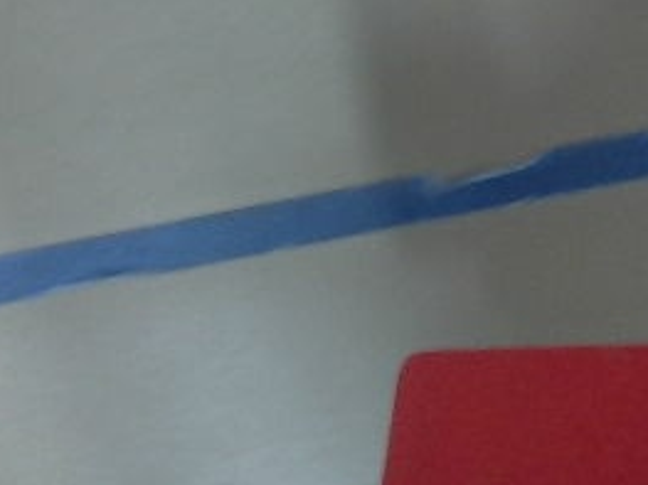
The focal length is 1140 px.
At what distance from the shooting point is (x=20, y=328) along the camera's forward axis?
244 mm

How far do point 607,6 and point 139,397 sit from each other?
125 mm

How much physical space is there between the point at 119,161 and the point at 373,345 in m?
0.062

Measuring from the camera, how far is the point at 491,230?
0.226m

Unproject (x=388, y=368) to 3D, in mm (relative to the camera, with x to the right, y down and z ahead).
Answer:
(13, 26, 240)

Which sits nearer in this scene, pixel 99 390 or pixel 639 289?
pixel 639 289

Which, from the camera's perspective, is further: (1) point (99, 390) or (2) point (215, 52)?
(1) point (99, 390)

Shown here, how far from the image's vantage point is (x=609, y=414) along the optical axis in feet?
0.454

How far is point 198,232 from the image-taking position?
23.3cm

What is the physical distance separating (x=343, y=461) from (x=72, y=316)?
0.063 m

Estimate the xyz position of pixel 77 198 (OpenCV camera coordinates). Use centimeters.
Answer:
(-4.8, -0.9, 23.3)

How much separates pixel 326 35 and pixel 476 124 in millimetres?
33

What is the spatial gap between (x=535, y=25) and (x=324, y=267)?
64 mm

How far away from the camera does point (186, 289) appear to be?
0.780 ft

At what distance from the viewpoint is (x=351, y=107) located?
0.220 meters

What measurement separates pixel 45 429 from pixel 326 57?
0.326 ft

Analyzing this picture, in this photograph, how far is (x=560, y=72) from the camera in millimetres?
214

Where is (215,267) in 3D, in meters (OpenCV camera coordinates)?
(-0.021, 0.005, 0.235)

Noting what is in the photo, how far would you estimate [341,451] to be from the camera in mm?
247

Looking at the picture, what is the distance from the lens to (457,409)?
143 mm
